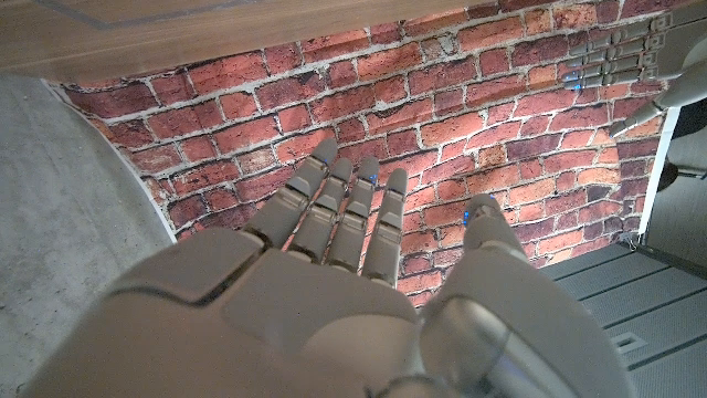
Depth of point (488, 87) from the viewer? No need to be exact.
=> 69 centimeters
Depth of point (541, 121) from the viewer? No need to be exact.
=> 78 centimeters
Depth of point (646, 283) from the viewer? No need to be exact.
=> 162 centimeters
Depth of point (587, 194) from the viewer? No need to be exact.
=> 89 centimeters
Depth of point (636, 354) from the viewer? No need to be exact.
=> 128 centimeters
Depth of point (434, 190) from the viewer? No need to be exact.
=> 82 centimeters
